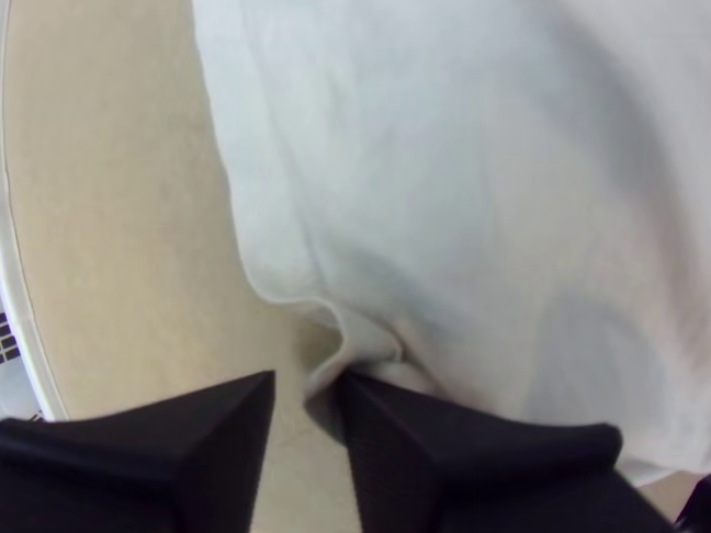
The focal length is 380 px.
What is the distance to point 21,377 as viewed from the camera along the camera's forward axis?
40.8 centimetres

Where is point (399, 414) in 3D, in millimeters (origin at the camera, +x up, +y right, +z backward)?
(-27, 9, -65)

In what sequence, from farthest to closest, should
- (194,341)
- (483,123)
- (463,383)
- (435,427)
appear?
(194,341)
(463,383)
(483,123)
(435,427)

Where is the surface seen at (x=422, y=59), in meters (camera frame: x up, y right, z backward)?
(0.054, 0.019, -0.087)

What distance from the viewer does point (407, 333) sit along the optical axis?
108 millimetres

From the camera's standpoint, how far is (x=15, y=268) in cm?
17.1

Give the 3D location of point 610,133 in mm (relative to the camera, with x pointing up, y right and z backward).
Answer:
(34, 67, -77)

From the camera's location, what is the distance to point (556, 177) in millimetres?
85

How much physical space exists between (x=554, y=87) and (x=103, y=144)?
16.3cm

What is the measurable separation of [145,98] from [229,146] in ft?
0.152

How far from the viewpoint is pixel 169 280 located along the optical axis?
0.132 m

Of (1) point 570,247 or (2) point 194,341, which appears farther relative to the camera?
(2) point 194,341

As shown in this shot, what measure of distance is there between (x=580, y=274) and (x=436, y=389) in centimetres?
5.5

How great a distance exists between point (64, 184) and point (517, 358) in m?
0.203

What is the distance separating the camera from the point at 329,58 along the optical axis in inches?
3.74

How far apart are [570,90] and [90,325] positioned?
0.723 ft

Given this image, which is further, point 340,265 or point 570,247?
point 340,265

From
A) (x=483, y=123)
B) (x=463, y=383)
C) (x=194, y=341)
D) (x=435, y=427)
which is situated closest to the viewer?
(x=435, y=427)

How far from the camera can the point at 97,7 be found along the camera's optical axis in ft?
0.369

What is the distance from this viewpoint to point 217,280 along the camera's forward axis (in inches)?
4.91

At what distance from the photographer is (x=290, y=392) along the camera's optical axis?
12.8 centimetres

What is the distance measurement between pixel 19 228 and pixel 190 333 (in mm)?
157

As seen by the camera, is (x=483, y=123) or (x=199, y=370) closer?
(x=483, y=123)
